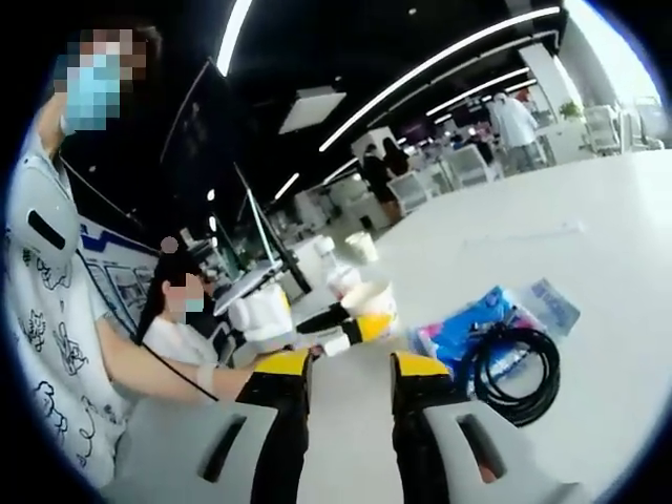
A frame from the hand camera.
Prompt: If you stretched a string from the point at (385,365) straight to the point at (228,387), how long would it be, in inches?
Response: 8.4 inches.

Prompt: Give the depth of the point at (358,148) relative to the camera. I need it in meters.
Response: 4.760 meters.

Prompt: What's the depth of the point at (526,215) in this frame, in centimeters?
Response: 41.2 centimeters.

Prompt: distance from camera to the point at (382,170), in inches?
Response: 127.5 inches.

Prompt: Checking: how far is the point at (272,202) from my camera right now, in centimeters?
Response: 463.0 centimeters.

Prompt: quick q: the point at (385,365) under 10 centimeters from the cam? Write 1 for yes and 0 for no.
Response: 0

